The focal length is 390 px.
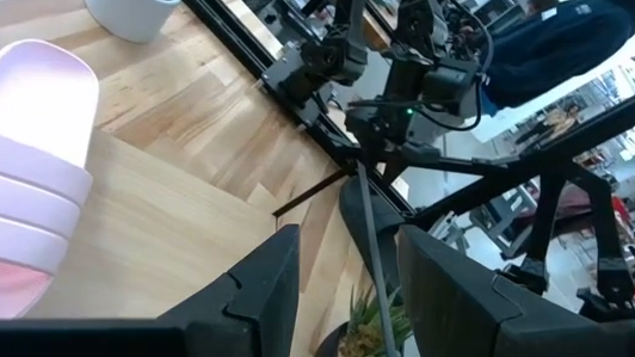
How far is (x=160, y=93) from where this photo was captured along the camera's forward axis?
0.507 meters

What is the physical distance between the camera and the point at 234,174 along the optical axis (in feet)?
1.739

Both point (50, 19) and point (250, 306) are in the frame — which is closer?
point (250, 306)

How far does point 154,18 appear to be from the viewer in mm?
500

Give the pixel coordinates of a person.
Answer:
[605,19]

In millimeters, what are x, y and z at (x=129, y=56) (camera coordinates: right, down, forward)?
(-244, -158, 501)

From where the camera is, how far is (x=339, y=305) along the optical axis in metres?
0.549

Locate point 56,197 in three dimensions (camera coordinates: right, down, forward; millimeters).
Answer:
(-166, 12, 246)

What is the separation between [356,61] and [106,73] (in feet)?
1.198

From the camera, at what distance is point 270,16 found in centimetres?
259.9

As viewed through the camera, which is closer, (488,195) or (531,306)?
(531,306)

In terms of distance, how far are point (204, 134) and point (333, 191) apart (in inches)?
10.31

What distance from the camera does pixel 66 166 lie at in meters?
0.254

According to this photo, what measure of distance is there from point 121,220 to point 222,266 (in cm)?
10.2

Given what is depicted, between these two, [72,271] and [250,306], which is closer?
[250,306]

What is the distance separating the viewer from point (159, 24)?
51.7 centimetres

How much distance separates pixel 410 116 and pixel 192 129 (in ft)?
1.054

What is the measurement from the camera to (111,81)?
0.458 m
